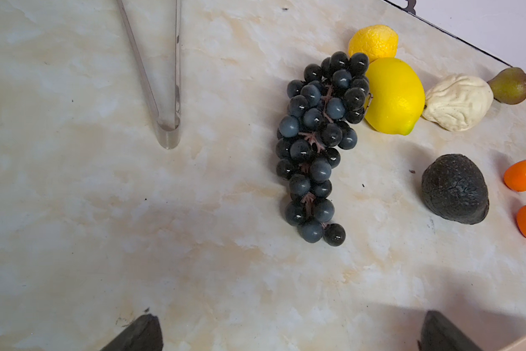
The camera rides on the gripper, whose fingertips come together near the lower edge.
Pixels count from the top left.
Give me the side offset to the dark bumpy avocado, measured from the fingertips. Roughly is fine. 16 centimetres to the right
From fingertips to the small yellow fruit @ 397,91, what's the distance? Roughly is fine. 25 centimetres
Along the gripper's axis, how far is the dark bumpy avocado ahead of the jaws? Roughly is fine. 17 centimetres
